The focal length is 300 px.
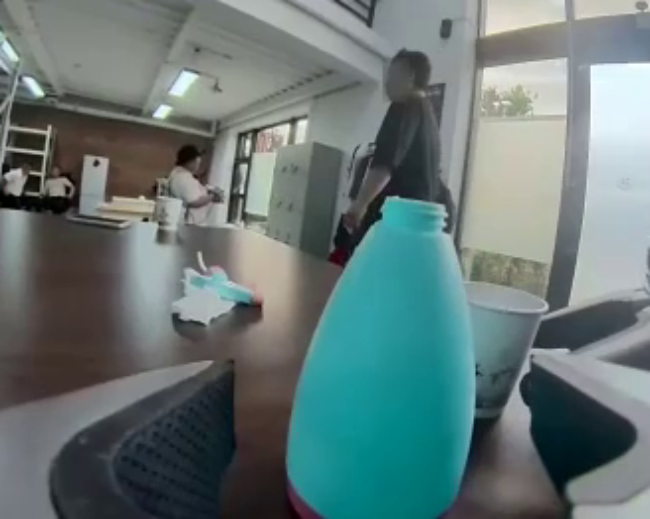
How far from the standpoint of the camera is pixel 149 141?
19.130 feet

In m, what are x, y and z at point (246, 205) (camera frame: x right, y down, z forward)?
(-1.601, -1.074, 6.006)

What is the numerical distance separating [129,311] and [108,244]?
336 millimetres

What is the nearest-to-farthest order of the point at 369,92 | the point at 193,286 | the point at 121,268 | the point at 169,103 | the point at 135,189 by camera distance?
the point at 193,286
the point at 121,268
the point at 369,92
the point at 169,103
the point at 135,189

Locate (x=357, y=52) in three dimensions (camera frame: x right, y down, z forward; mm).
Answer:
(280, -2156, 2657)

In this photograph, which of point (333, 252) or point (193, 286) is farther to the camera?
point (333, 252)

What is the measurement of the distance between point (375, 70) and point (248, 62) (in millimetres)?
1742

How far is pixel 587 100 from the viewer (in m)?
1.520

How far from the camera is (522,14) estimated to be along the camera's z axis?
71.43 inches

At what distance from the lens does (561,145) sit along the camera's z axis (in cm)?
179.3

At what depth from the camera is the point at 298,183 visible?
3.334 meters

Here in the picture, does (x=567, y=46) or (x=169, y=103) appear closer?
(x=567, y=46)

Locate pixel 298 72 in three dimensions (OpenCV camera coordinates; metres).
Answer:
(-0.432, -2.476, 3.546)

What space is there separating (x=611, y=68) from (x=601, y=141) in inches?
24.41

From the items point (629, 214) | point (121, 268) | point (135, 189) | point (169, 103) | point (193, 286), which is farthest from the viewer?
point (135, 189)

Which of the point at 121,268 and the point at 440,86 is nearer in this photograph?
the point at 121,268

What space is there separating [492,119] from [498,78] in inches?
16.70

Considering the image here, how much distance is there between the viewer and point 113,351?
0.228 meters

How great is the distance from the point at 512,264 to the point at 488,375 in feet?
8.324

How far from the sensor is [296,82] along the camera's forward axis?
3.886 metres

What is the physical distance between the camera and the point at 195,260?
556 millimetres

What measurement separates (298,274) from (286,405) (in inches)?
14.99

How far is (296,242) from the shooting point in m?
3.372
